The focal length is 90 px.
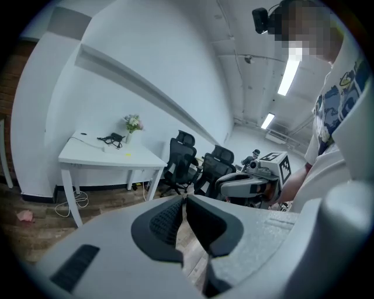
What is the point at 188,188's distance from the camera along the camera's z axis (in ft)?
6.574

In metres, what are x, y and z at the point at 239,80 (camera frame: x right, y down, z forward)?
(1.477, -1.912, 1.882)

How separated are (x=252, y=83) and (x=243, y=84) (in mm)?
284

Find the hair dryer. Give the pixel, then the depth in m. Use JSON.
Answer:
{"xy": [117, 137], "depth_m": 0.805}

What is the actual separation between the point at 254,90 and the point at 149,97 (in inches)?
120.52

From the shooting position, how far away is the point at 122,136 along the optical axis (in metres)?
0.942

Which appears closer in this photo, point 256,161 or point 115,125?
point 256,161

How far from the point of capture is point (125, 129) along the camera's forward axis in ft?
3.096

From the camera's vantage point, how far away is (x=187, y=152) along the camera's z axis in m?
1.266

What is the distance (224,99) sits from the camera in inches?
97.41

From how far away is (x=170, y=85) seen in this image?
1020 mm

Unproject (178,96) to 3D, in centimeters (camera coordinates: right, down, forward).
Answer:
(-11.5, -77.8, 119.0)

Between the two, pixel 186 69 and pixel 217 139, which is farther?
pixel 217 139

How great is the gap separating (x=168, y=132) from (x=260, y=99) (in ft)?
10.692

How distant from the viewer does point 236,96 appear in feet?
8.492

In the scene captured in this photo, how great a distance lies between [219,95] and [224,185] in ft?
8.586

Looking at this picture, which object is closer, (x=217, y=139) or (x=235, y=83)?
(x=235, y=83)

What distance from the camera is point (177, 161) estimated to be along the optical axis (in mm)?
1402
